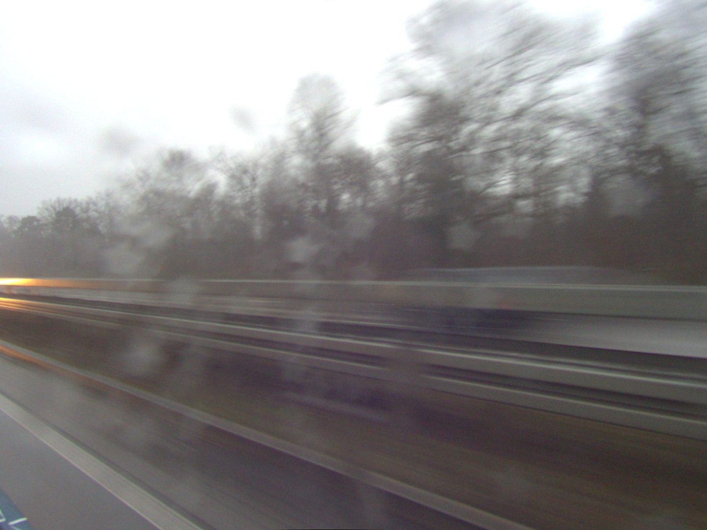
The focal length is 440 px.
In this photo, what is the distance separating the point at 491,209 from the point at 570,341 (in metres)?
29.8

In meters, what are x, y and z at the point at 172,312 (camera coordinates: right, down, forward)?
(-3.12, 0.79, 7.44)

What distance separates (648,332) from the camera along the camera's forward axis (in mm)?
2872

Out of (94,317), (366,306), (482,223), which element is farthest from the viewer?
(482,223)

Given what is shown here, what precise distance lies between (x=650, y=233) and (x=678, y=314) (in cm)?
2640

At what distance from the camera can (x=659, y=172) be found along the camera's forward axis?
34.0m

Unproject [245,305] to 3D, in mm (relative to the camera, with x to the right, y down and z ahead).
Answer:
(-1298, 473, 5241)

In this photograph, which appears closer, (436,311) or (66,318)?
(436,311)

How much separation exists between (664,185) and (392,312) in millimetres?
25400

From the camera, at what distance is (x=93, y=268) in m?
68.7

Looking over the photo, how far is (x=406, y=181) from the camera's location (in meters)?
36.9

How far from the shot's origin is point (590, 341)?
320cm

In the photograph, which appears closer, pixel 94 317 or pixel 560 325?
pixel 560 325

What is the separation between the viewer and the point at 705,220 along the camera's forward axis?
2723 centimetres

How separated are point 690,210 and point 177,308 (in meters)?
25.3

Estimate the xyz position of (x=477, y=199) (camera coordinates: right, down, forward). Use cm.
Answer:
(915, -471, 3330)

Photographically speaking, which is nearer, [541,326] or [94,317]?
[541,326]

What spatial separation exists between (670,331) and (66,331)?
11.3 metres

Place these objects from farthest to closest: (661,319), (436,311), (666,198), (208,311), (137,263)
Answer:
(137,263), (666,198), (208,311), (436,311), (661,319)

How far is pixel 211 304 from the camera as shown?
5.73 meters

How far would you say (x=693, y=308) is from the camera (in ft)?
8.78

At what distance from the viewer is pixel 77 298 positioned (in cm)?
880

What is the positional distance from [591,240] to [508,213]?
5.05m
